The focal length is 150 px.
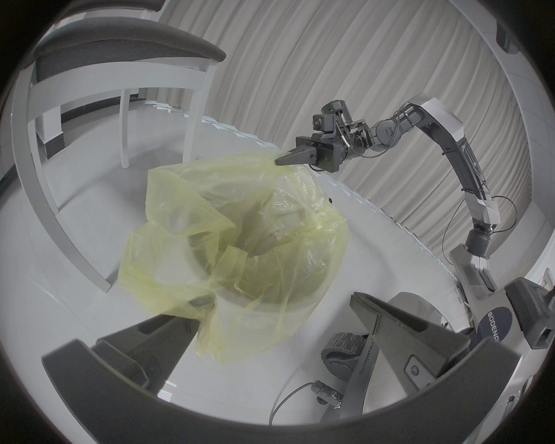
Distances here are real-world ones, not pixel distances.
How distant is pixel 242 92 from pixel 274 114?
36.1 centimetres

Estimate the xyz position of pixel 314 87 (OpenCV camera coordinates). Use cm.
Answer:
(28.1, -101.8, 86.8)

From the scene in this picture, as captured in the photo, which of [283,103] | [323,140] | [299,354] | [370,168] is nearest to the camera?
[323,140]

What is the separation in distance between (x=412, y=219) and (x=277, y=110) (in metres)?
1.792

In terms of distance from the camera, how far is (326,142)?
223 millimetres

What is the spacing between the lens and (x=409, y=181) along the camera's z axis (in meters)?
1.114

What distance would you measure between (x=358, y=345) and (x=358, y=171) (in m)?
1.335

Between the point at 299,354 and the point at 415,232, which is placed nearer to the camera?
the point at 299,354

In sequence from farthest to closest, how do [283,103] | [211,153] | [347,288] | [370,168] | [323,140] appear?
[370,168]
[283,103]
[211,153]
[347,288]
[323,140]

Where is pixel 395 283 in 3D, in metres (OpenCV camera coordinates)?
(0.657, 0.344, 0.662)

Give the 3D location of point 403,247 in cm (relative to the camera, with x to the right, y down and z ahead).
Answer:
(110.5, 22.5, 105.3)

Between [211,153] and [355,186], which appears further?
[355,186]

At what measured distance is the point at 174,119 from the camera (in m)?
0.943

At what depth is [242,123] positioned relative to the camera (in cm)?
113.5

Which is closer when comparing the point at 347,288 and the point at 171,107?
the point at 347,288

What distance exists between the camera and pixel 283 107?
1025 millimetres

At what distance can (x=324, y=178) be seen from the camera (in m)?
1.307

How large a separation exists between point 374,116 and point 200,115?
4.176 feet

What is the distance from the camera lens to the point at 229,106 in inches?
41.81

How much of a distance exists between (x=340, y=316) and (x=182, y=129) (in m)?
1.399

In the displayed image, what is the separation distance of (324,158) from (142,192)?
1.893ft

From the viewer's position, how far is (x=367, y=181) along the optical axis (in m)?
1.243

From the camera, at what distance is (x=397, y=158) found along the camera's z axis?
1.028 meters
